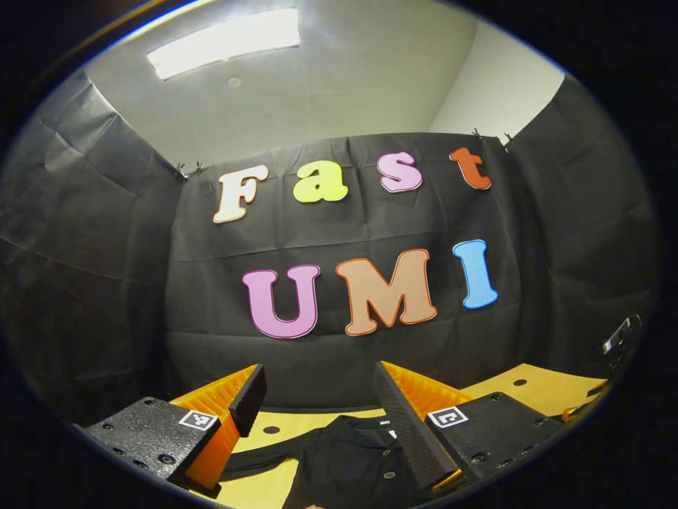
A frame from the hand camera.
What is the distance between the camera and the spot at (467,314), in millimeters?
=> 702 mm.
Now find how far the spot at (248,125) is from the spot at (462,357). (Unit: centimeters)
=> 252.2 cm.
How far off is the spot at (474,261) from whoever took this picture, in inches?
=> 29.6 in.
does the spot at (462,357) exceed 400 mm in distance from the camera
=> Yes.
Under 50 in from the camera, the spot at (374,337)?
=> Yes.
